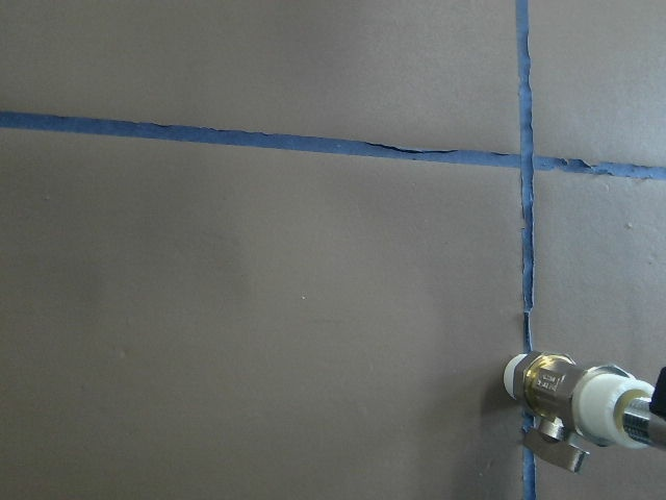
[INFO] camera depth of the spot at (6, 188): 28.4 centimetres
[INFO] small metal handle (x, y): (556, 443)
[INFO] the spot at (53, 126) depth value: 29.2 centimetres
